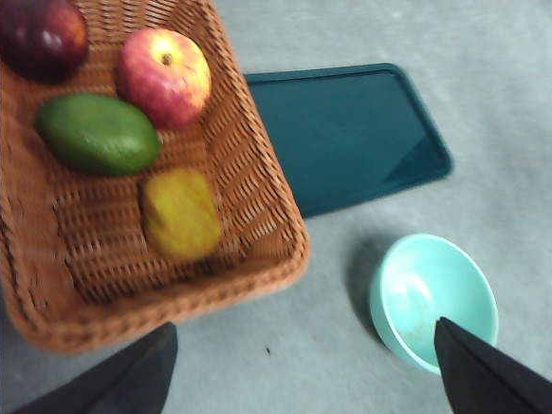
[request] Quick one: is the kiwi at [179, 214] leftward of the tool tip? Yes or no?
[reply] Yes.
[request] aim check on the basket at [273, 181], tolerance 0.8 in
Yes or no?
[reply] No.
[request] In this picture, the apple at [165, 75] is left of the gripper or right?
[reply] left
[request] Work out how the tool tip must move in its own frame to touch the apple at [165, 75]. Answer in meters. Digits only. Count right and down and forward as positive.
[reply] [-0.108, -0.065, 0.238]
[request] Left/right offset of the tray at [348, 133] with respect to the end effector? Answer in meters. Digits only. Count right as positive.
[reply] 0.044
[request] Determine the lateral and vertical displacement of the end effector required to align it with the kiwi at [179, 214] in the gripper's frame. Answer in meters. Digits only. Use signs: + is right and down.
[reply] [-0.093, 0.028]
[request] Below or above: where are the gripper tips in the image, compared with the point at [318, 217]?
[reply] Below.
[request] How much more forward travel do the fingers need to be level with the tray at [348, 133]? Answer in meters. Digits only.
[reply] 0.378
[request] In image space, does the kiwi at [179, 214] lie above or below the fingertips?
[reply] Above.
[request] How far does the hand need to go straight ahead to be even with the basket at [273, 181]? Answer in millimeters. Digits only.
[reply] 228
